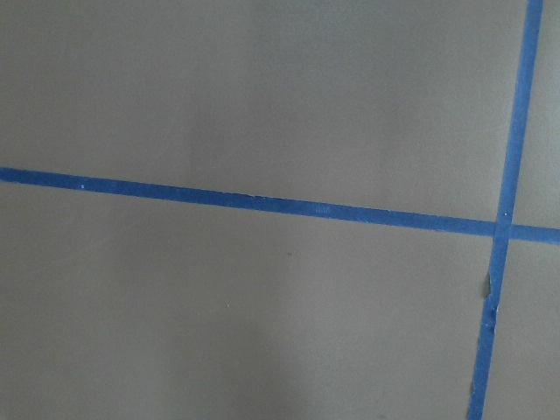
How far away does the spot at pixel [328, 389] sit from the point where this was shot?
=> Roughly 28.4 centimetres from the viewpoint.
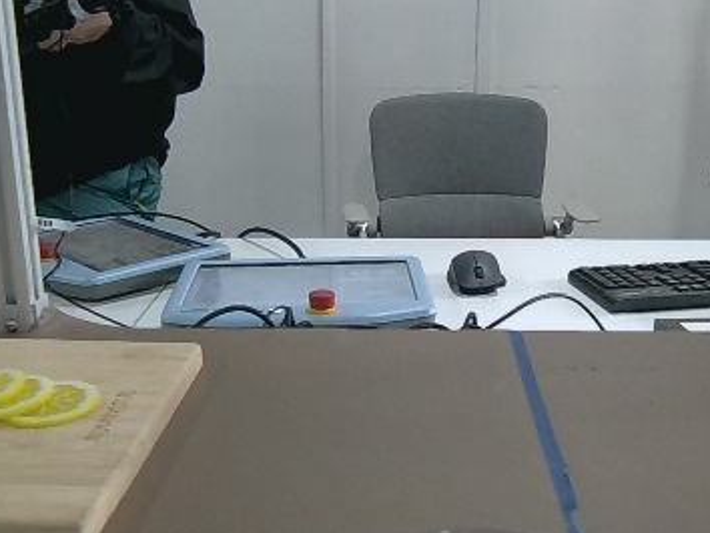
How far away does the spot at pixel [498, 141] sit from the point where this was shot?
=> Roughly 226.2 centimetres from the viewpoint.
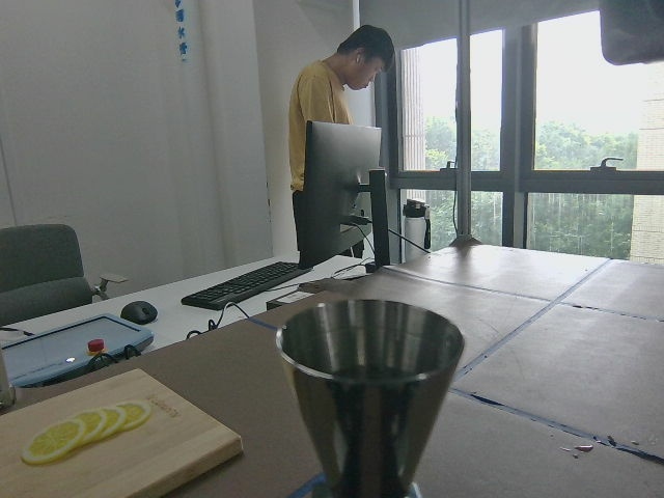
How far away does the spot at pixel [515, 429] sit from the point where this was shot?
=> Roughly 50.4 centimetres from the viewpoint.
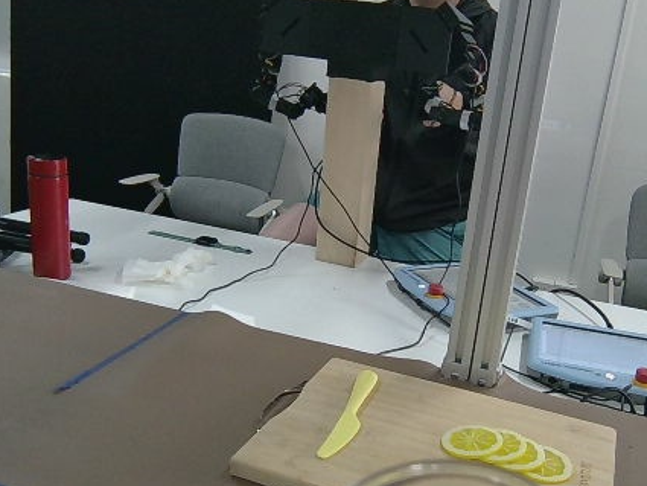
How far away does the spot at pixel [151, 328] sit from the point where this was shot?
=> Roughly 92.5 centimetres from the viewpoint.
